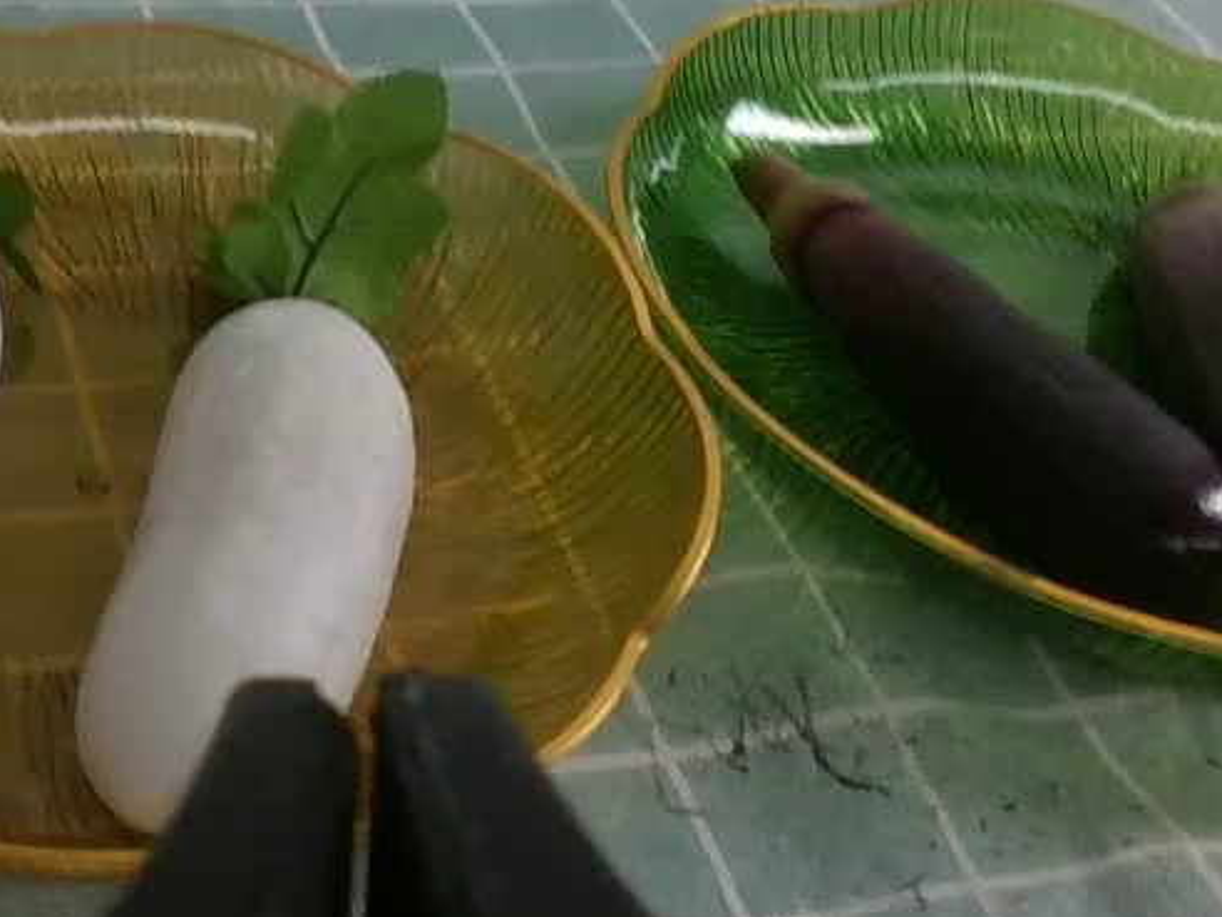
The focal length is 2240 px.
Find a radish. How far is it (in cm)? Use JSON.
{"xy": [252, 595], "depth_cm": 38.3}
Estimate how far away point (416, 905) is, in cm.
9.2
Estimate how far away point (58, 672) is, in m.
0.431
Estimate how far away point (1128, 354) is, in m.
0.555
